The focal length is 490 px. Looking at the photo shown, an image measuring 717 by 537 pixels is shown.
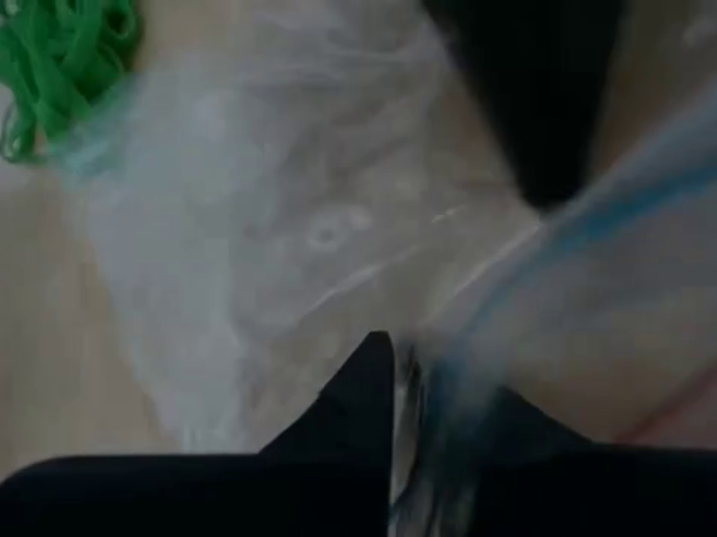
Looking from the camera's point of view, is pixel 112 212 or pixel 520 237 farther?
pixel 112 212

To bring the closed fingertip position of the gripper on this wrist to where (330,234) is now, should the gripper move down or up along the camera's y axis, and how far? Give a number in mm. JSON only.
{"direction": "up", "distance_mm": 28}

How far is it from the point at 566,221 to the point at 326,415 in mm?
63

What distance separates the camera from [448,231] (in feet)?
0.361

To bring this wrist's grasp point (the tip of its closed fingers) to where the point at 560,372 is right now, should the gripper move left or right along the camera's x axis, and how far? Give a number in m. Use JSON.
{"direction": "right", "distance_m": 0.030}

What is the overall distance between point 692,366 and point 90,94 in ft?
0.667

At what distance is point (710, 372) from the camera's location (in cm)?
8.2

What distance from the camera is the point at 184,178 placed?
16.1cm

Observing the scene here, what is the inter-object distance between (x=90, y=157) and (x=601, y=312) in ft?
0.635

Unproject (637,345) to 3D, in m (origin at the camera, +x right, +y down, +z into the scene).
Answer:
(0.050, 0.014, 0.088)

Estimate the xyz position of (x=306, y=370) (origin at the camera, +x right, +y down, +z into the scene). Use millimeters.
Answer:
(-13, 26, 124)

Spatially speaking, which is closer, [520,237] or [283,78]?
[520,237]

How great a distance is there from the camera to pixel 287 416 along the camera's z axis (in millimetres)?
125

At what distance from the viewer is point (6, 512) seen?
36 mm

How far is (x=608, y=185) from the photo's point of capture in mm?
94

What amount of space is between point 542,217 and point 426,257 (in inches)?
1.04

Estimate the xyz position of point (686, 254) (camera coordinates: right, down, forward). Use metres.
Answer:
(0.058, -0.003, 0.086)

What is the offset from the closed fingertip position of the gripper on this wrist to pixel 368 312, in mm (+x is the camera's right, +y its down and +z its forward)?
(-7, -8, 8)

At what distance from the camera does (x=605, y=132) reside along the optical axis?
0.096m

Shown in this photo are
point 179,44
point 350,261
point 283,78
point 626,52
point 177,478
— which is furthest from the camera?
point 179,44

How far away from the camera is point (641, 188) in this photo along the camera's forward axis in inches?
3.60

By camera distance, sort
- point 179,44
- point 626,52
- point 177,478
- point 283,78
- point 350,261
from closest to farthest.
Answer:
point 177,478, point 626,52, point 350,261, point 283,78, point 179,44

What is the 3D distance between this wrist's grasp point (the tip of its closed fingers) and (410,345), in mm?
3

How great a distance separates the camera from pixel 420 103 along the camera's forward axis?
0.389 feet

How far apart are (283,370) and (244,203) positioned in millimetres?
51
